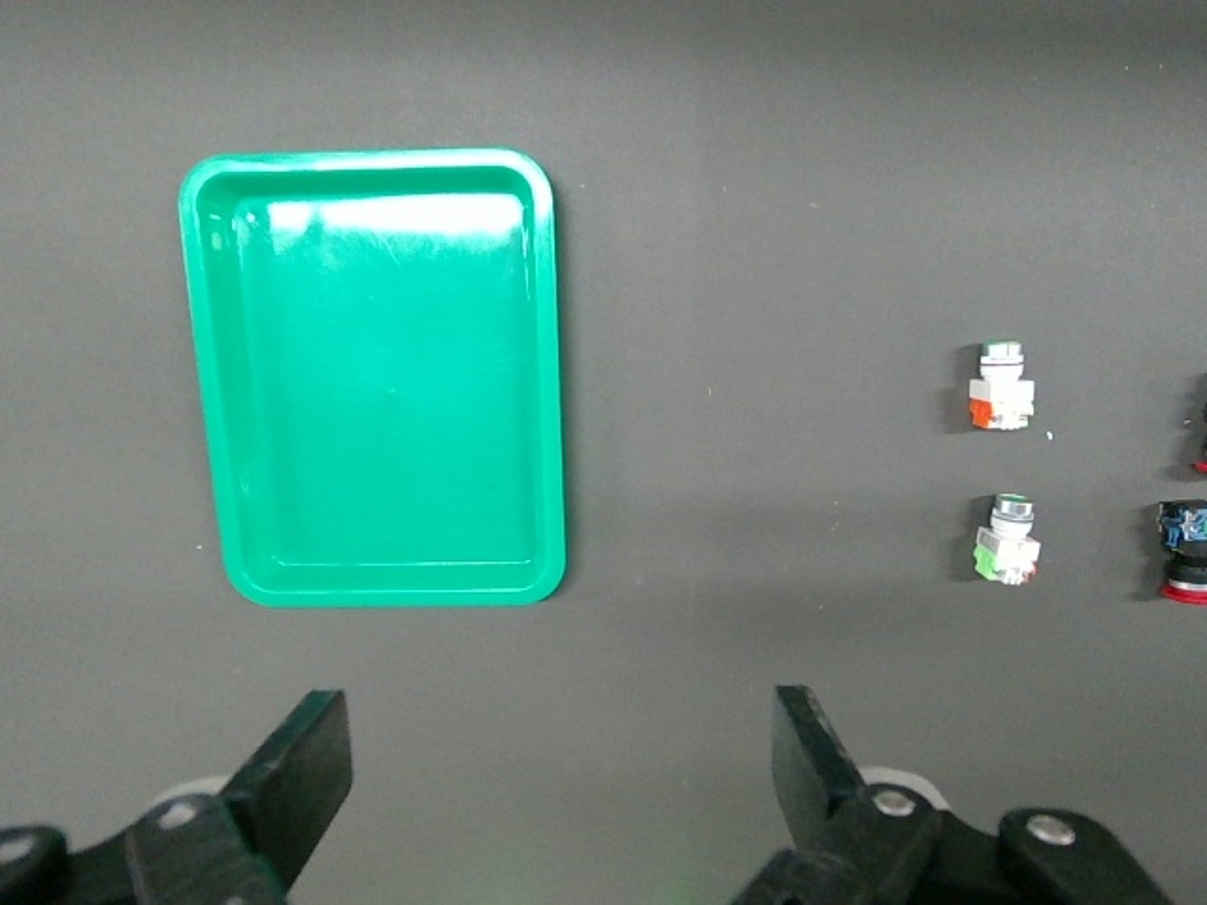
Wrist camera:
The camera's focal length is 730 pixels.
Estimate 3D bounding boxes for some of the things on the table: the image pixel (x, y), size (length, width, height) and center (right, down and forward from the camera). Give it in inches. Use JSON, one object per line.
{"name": "small white plastic part", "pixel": [1000, 398], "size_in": [2.4, 1.4, 1.4], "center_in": [11.3, -2.0, 20.8]}
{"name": "green plastic tray", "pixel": [376, 332], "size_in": [13.0, 10.3, 1.2], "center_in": [-6.4, -1.9, 21.5]}

